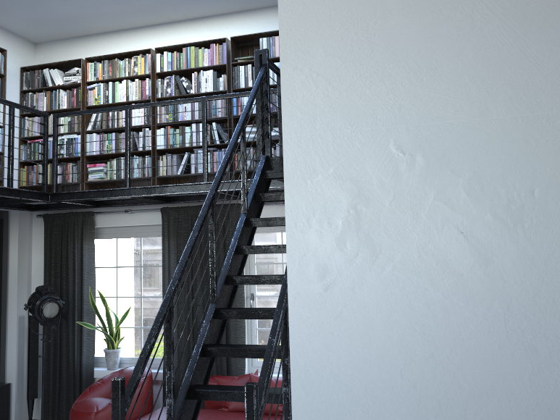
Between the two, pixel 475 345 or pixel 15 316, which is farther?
pixel 15 316

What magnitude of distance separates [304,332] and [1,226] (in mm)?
6311

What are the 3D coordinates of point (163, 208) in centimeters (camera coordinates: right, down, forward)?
(-129, -2, 705)

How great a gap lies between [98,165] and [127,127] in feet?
3.39

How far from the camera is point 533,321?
68.1 inches

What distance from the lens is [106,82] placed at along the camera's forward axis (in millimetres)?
7234

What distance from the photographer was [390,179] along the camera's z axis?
1.86 meters

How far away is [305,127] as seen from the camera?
1.94m

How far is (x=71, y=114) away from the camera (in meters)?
6.49

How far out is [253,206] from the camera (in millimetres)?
4285

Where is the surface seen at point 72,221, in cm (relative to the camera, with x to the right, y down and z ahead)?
(-241, 14, 736)

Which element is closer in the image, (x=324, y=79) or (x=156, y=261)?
(x=324, y=79)

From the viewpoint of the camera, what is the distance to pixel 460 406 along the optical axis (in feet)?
5.81

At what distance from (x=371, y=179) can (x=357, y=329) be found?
432mm

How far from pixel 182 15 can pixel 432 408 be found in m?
6.12

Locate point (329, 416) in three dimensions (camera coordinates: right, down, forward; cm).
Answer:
(14, 58, 187)

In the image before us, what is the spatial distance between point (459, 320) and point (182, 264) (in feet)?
5.55

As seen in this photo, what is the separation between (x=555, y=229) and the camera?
68.0 inches

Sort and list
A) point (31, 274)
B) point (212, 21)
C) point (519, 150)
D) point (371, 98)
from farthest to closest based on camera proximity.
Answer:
point (31, 274)
point (212, 21)
point (371, 98)
point (519, 150)

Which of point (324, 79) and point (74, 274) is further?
point (74, 274)

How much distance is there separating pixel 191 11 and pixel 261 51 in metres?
2.59

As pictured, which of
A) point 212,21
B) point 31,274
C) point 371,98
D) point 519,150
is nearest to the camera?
point 519,150

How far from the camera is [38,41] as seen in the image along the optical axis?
7717mm
